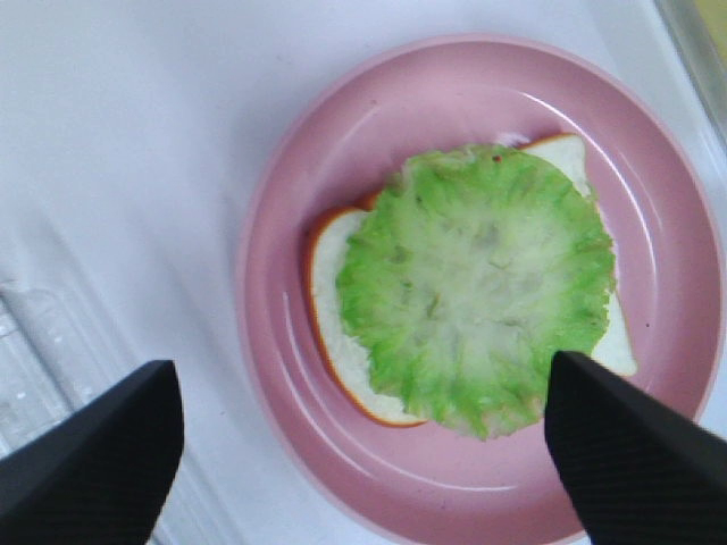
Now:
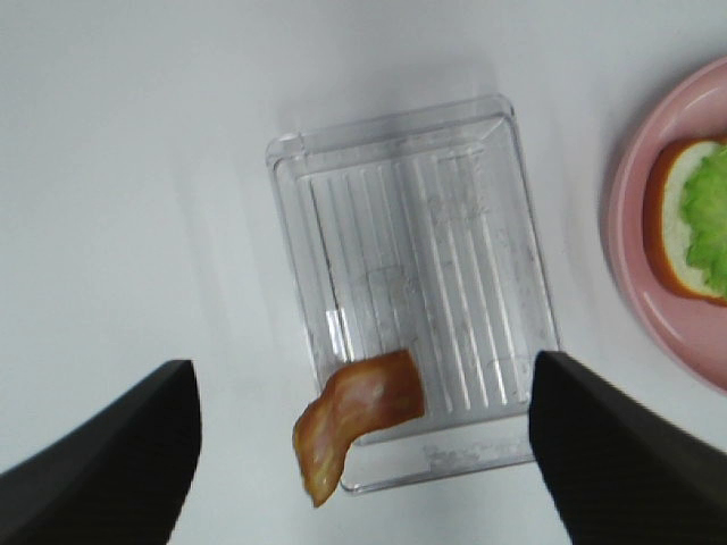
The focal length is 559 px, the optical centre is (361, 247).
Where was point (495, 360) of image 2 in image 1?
out of view
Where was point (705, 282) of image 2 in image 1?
[402, 410]
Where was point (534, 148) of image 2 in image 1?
[121, 285]
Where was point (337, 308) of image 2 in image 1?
out of view
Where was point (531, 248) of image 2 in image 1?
hidden
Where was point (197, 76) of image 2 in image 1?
out of view
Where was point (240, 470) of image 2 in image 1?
out of view
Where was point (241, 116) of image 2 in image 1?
out of view
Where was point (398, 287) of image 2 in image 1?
out of view
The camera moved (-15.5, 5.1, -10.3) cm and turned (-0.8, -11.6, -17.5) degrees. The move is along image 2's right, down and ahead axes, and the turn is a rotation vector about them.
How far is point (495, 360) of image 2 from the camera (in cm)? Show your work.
Same point in image 1: out of view, so can't triangulate
Depth ≈ 34.6 cm
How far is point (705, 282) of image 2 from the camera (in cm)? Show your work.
Same point in image 1: (402, 410)
Lens distortion: small
With the camera's turn undone = (402, 410) rotated by (0.8, 11.6, 17.5) degrees = (465, 428)
Disparity in x = 465 - 705 = -240 px
Pixels from centre = 465 - 361 = 104 px
Depth = (focal length * move right - pixels from centre * move ahead) / disparity = (559 * (-15.5) - 104 * (-10.3)) / (-240) = (-8664.5 - (-1071.2)) / (-240) = -7593.3 / (-240) = 31.6 cm
